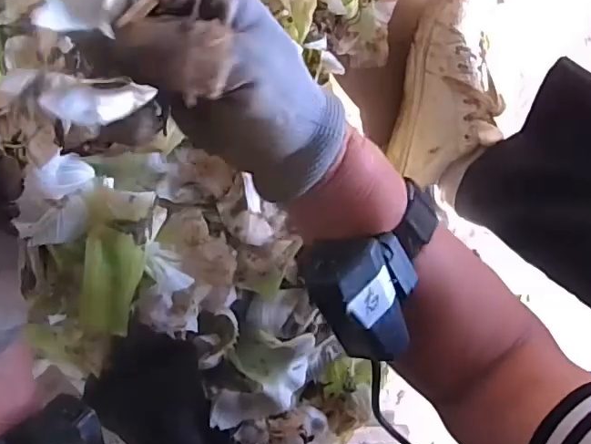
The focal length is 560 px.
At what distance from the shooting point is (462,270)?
0.293 meters

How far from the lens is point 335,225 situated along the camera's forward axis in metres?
0.276

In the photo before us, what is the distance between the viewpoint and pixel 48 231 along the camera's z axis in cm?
31.6

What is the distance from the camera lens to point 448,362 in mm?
303

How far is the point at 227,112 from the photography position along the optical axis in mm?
227

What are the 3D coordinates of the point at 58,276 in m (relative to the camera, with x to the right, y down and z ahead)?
(-0.147, 0.037, 0.328)

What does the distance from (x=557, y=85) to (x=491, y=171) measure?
9.8 centimetres

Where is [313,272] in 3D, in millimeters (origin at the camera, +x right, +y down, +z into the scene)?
(8, 22, 247)

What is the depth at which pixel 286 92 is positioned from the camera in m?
0.226

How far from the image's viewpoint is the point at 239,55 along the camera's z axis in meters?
0.208

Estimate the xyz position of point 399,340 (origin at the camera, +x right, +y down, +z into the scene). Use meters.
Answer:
(0.053, 0.060, 0.276)

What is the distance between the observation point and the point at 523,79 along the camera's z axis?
0.654 m

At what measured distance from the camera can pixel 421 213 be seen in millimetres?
285
